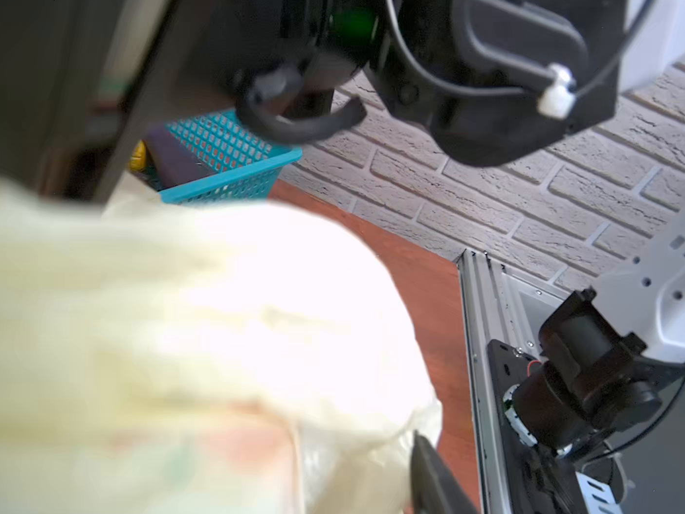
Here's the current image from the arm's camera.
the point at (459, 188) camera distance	568 millimeters
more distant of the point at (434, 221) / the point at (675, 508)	The point at (434, 221)
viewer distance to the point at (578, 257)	581 millimeters
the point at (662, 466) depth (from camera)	374 millimeters
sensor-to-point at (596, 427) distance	269 millimeters
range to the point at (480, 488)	286 millimeters
